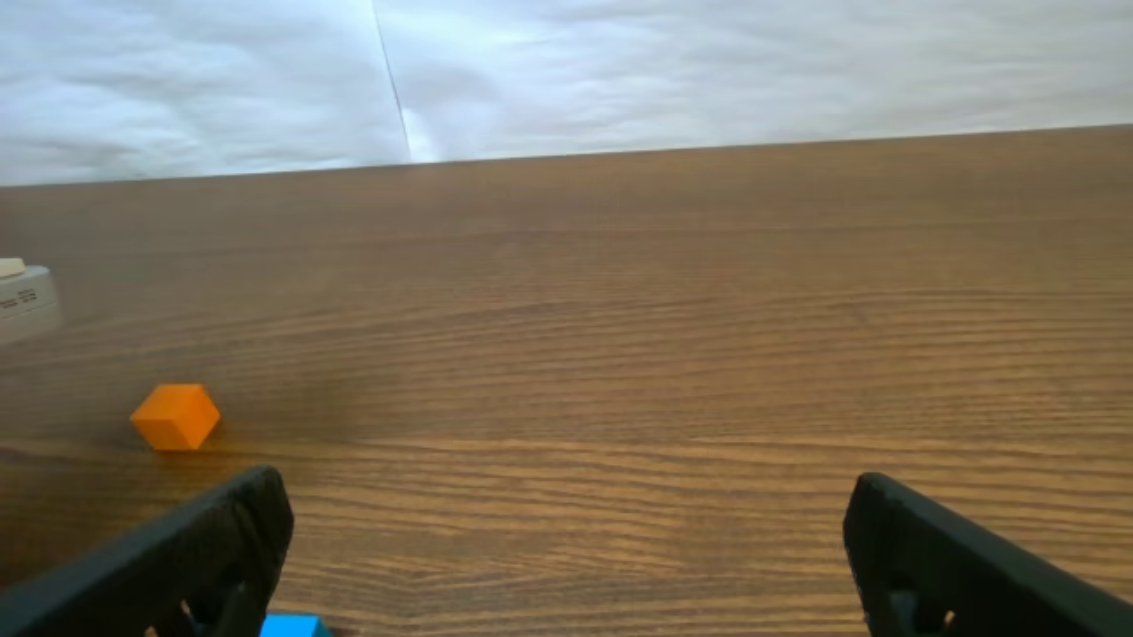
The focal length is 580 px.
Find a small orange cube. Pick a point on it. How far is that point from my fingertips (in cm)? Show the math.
Where the fingertips would meet: at (565, 502), depth ≈ 9.9 cm
Small orange cube: at (174, 416), depth ≈ 30.8 cm
Forward = object depth − fingertip depth = 30.8 − 9.9 = 20.9 cm
Right of the fingertips ≈ -20.9 cm
Down from the fingertips ≈ 1.9 cm
Straight-line distance = √(forward² + right² + down²) = √(20.9² + (-20.9)² + 1.9²) = 29.6 cm
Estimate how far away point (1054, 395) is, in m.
0.298
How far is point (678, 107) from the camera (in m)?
0.571
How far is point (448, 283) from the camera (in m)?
0.432
